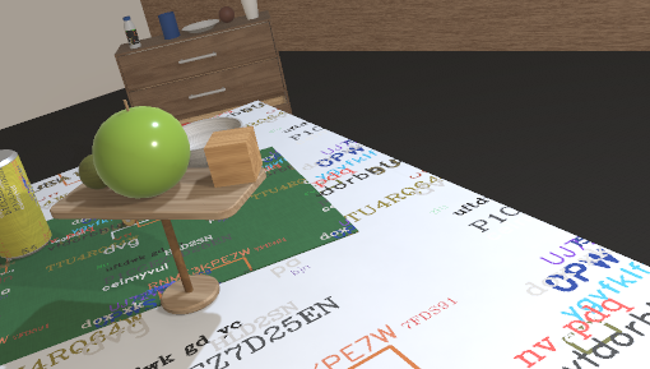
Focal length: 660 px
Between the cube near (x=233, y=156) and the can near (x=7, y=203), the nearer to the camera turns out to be the cube.
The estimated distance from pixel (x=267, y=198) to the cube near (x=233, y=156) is 26.1 cm.
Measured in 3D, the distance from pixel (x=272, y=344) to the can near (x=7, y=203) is 40.3 cm.
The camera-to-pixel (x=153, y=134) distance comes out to 54.4 cm.
